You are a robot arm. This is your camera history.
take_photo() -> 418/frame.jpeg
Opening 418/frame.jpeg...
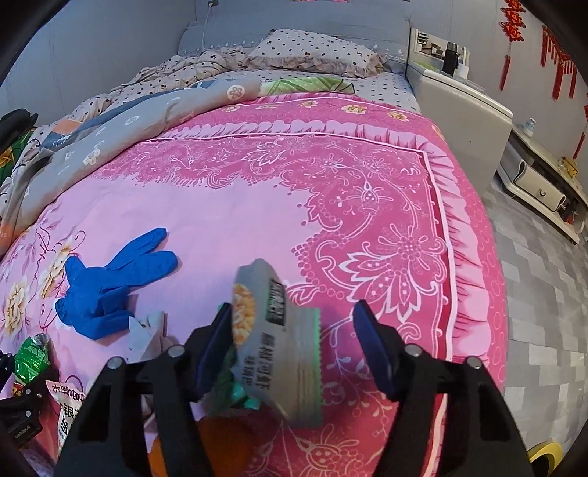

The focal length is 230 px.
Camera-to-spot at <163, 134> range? About 37.6 centimetres
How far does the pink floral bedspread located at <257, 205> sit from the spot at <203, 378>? About 15.9 centimetres
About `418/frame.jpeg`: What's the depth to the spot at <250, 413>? About 9.9 centimetres
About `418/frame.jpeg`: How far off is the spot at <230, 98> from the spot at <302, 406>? About 56.2 centimetres
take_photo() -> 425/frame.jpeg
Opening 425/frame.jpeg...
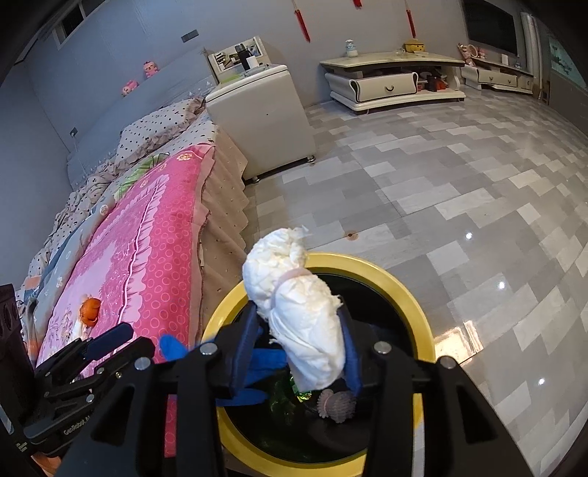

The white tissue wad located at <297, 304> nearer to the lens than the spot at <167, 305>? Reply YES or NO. YES
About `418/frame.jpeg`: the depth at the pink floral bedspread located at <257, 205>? About 19.9 centimetres
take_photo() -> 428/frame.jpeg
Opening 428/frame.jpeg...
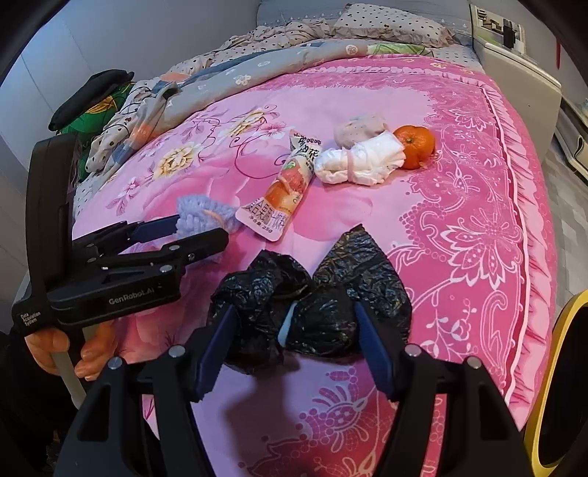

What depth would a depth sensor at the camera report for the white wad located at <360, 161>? About 18.0 centimetres
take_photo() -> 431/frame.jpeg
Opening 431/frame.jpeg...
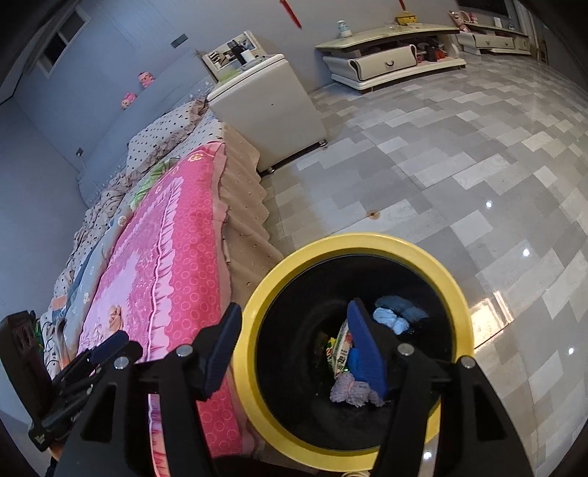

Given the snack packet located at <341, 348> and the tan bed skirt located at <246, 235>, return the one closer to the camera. The snack packet
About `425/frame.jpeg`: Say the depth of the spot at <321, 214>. About 98.4 centimetres
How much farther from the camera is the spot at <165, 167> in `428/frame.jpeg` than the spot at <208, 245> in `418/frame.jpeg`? 17.6 centimetres
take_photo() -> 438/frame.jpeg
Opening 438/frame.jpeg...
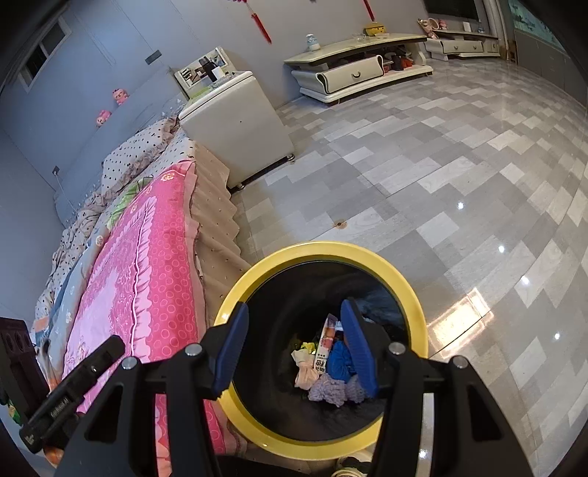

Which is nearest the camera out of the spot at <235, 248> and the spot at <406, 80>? The spot at <235, 248>
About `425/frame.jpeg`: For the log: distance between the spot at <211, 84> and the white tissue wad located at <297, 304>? About 195.6 centimetres
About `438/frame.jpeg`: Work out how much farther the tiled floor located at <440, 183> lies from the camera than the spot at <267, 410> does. About 52.4 centimetres
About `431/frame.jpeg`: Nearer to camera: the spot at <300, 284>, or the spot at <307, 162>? The spot at <300, 284>
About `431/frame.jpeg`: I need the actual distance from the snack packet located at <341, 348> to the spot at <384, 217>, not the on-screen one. About 57.3 centimetres
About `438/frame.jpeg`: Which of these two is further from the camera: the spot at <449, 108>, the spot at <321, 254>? The spot at <449, 108>
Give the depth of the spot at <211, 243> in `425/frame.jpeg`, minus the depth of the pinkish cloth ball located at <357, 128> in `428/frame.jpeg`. 31.8 centimetres
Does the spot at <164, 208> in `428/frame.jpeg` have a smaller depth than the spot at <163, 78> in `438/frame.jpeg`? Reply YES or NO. YES
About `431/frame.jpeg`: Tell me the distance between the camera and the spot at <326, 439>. About 20.7 centimetres
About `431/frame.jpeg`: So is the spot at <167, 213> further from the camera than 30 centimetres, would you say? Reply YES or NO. YES
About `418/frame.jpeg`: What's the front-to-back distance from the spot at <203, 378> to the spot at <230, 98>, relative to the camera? About 35.7 centimetres
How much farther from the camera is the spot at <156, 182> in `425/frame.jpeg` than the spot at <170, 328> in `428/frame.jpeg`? 38.2 centimetres
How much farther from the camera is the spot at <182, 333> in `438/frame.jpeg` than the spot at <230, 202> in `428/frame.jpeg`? 6.7 centimetres
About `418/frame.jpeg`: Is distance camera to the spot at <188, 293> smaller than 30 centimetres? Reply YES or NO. YES
